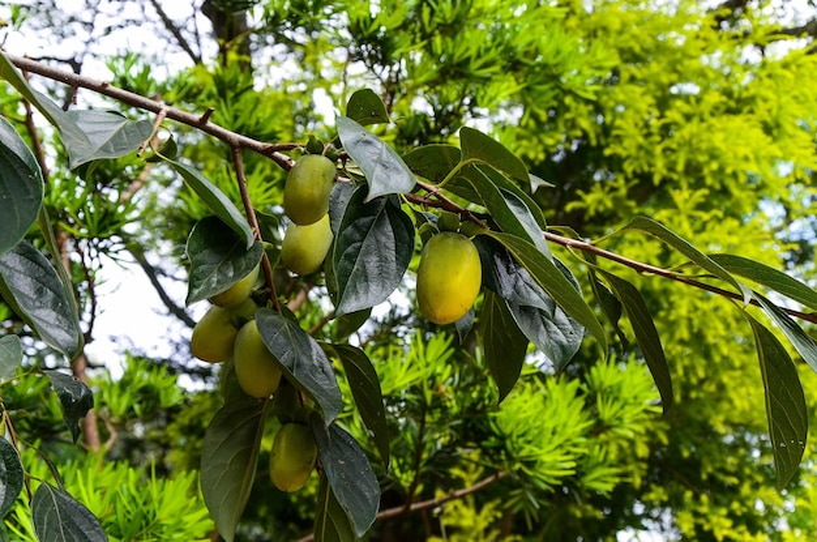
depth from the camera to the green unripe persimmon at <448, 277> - 750 millimeters
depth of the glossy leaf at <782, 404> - 823 millimeters
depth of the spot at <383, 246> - 765 millimeters
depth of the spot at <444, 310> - 757 millimeters
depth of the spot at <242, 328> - 825 millimeters
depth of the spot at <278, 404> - 864 millimeters
